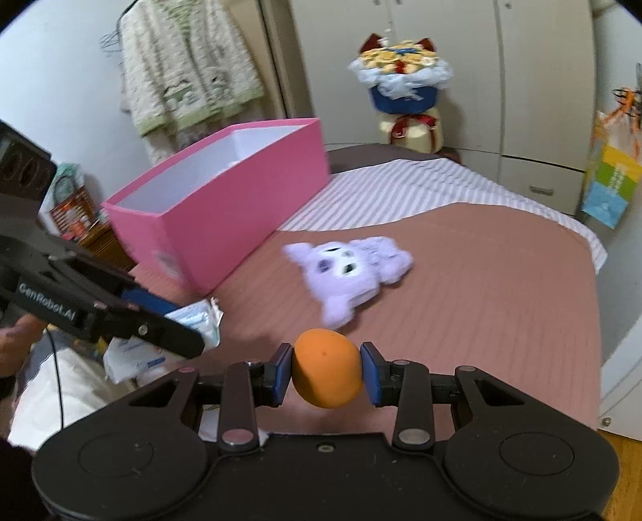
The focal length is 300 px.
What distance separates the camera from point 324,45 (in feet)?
2.711

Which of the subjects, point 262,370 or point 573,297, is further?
point 573,297

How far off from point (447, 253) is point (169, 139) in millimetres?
1135

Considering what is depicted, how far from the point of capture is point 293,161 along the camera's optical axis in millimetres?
383

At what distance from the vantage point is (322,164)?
0.443m

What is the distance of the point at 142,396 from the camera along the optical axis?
71 mm

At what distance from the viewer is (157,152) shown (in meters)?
0.956

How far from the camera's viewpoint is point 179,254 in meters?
0.275

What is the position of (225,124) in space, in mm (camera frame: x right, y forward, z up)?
(-451, 1171, 725)

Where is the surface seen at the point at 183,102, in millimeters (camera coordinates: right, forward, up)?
(-531, 882, 682)

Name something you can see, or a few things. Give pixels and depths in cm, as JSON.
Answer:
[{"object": "orange sponge", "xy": [325, 368], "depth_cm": 12.4}]

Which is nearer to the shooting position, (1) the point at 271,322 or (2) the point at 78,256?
(2) the point at 78,256

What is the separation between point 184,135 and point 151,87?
12.83 inches

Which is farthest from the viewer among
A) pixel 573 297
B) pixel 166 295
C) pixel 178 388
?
pixel 166 295

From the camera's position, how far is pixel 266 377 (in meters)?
0.101

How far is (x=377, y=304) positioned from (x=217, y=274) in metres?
0.182

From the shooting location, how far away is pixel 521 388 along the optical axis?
0.185 m

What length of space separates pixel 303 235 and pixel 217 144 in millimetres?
286
